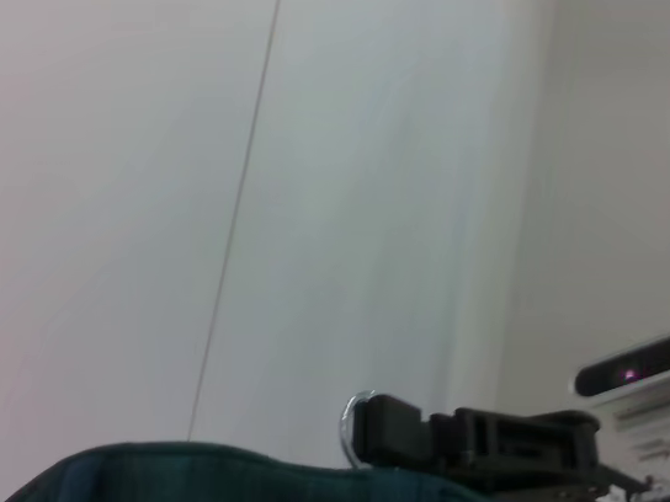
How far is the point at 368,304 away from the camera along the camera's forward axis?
90.3cm

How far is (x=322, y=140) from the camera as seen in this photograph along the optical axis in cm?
75.4

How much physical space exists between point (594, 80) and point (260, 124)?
1.09 m

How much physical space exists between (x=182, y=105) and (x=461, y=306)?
0.76 m

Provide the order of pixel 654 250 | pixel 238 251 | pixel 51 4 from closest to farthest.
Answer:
pixel 51 4, pixel 238 251, pixel 654 250

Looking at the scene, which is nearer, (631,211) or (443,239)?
(443,239)

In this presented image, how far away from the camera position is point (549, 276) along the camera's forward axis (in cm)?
151.3

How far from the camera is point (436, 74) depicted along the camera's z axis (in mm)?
1006

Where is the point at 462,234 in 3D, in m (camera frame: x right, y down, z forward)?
(0.202, -0.026, 1.185)

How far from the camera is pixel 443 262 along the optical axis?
3.686 feet

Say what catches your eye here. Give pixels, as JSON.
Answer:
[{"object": "ring", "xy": [349, 427]}]

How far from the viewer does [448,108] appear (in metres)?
1.06

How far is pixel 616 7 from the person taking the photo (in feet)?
5.06

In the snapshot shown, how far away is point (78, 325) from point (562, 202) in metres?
1.21

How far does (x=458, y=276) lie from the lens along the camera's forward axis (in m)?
1.19

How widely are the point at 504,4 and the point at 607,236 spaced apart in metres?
0.52

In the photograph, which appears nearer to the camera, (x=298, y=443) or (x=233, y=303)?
(x=233, y=303)

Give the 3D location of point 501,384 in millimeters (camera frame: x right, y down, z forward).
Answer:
(337, 270, 1520)
